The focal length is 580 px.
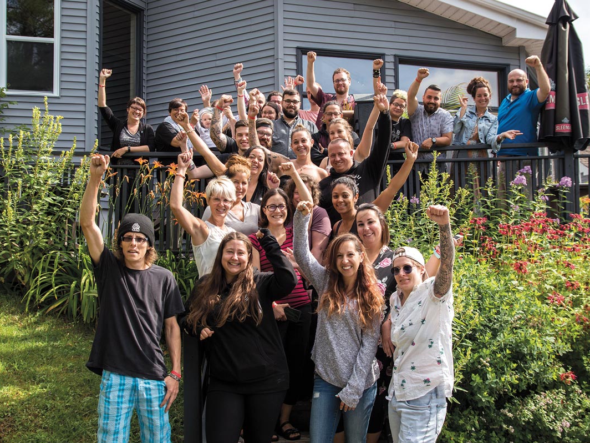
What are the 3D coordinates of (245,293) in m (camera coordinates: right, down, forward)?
(-0.31, 0.45, 3.66)

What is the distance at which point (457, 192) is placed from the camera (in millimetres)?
5562

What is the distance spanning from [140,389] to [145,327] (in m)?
0.37

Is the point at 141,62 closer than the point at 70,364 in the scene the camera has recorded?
No

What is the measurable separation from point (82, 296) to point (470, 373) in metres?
3.82

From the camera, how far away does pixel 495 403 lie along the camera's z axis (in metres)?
3.99

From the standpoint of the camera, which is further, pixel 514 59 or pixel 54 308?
pixel 514 59

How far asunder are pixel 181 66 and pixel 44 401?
761cm

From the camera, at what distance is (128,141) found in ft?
23.6

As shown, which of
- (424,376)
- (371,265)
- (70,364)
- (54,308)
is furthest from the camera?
(54,308)

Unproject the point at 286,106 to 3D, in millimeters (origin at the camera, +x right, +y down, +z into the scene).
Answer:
(-101, -1345, 6825)

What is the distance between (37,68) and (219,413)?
8.17 meters

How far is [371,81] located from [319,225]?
23.0 feet

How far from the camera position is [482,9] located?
34.2 feet

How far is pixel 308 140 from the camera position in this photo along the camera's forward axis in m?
5.37

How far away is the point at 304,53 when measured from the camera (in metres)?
10.3

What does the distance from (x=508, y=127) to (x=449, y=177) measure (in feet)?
3.57

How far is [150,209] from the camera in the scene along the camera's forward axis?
20.6ft

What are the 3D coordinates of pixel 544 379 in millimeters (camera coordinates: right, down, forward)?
(1691, 1070, 3927)

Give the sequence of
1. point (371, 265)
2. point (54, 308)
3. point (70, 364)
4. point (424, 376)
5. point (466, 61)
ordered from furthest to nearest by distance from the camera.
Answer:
point (466, 61)
point (54, 308)
point (70, 364)
point (371, 265)
point (424, 376)

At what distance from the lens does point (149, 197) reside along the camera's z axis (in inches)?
244

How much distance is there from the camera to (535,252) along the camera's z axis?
188 inches

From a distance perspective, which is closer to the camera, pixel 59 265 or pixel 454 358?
pixel 454 358
